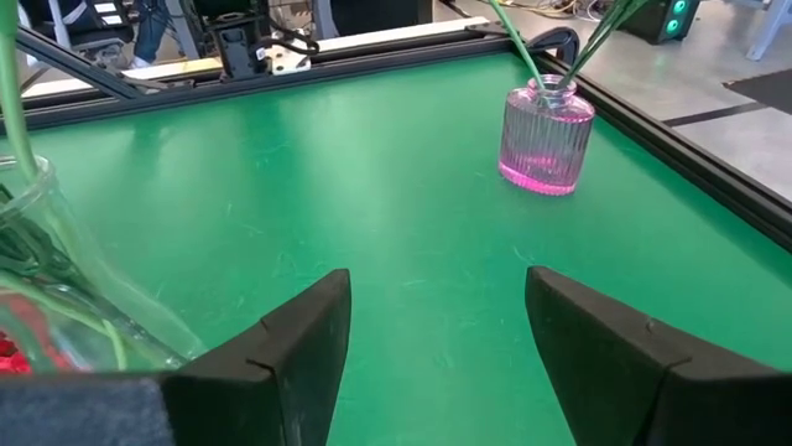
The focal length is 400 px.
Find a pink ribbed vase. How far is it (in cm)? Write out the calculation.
Position in the image: (548, 118)
Opposite edges: (529, 190), (558, 76)
Apparent size = √((558 − 529)² + (190 − 76)²) = 118 px
Real size ≈ 9.0 cm
Depth = focal length × real size ÷ apparent size = 400 × 9.0 ÷ 118 = 30.5 cm
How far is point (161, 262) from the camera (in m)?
0.299
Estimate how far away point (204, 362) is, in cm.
6.0
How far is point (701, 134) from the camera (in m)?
1.995
